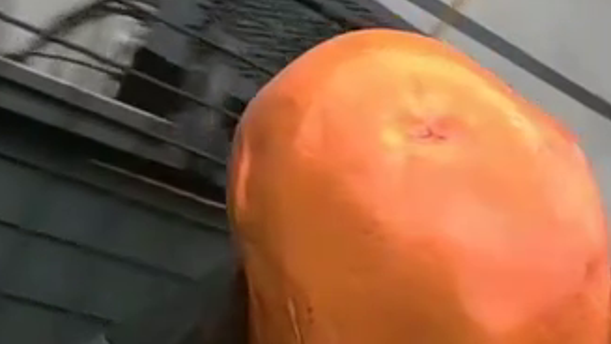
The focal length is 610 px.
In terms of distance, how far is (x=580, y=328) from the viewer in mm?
79

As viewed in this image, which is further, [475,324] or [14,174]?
[14,174]

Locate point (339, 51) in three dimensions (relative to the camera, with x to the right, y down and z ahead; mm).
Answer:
(5, -18, 91)

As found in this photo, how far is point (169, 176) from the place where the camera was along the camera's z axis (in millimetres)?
271

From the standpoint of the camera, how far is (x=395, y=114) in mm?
84

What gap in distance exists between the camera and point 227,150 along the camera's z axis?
10.80 inches

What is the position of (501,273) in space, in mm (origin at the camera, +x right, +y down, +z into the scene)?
(26, 13, 76)

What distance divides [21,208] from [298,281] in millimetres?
197

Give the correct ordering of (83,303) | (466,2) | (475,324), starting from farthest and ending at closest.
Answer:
(466,2) → (83,303) → (475,324)

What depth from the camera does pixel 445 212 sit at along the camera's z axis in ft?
0.256

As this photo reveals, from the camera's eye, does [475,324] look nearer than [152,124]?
Yes

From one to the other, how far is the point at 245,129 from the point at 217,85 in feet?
0.606

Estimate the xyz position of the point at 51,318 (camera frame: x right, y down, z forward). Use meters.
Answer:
(-0.093, 0.055, 0.237)

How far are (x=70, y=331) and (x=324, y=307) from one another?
0.188 m

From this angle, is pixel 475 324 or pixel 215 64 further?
pixel 215 64

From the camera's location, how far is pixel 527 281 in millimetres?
77

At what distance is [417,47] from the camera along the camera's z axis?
0.093 m

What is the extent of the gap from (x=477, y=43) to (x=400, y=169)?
1.806 meters

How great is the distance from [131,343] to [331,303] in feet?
0.080

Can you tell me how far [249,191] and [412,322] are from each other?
3.0 centimetres

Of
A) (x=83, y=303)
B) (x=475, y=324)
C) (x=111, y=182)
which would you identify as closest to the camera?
(x=475, y=324)

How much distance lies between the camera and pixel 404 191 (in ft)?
0.258

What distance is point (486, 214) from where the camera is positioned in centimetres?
7.9
